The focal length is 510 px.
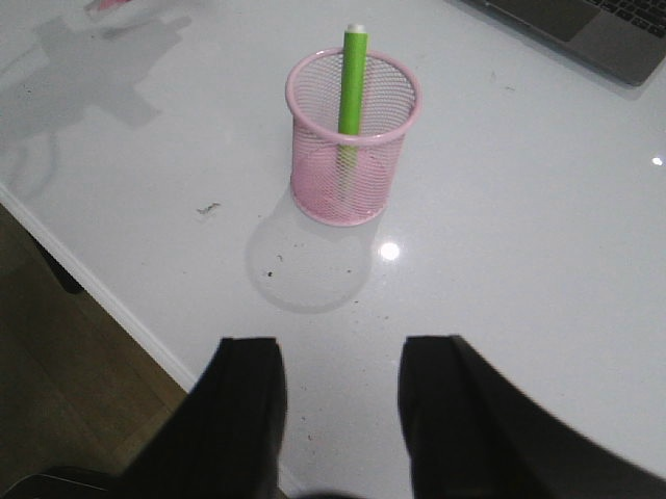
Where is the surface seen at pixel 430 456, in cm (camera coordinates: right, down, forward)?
(1.6, 3.5, 8.3)

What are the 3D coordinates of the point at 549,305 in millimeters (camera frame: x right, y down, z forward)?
(159, 49, 371)

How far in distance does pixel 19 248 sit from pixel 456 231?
1.18 meters

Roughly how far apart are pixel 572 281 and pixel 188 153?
12.46 inches

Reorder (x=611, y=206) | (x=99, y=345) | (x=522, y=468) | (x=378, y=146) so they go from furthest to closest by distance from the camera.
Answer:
(x=99, y=345)
(x=611, y=206)
(x=378, y=146)
(x=522, y=468)

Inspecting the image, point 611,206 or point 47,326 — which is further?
point 47,326

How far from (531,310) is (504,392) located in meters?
0.30

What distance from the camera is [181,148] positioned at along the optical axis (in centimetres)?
42.6

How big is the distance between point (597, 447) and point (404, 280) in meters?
0.30

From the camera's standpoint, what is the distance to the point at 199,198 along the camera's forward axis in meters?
0.40

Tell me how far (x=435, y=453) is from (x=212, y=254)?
310mm

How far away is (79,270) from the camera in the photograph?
0.36 metres

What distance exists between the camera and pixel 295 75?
0.34 metres

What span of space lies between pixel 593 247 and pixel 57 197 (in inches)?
16.25

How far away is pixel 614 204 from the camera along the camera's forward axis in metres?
0.43

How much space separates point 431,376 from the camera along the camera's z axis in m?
0.10

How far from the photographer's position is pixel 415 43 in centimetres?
52.8

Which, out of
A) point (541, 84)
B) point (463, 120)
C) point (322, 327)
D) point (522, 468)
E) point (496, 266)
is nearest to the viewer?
point (522, 468)

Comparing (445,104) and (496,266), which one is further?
(445,104)

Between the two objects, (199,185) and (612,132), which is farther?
(612,132)

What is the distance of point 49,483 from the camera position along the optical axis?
0.89 m

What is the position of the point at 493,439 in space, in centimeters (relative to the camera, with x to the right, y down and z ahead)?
(2.6, 3.2, 8.2)

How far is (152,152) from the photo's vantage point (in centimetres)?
42.2
